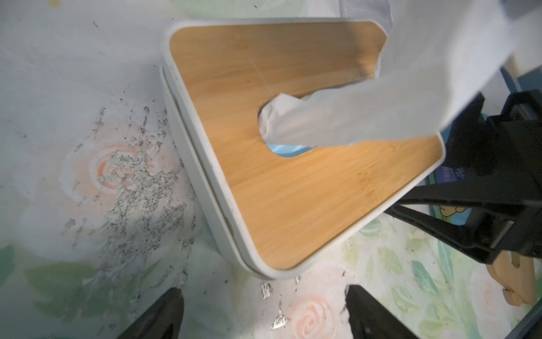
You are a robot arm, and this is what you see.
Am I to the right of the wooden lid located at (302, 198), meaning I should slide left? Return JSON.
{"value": false}
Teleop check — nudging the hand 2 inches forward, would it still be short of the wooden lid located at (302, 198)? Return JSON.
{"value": false}
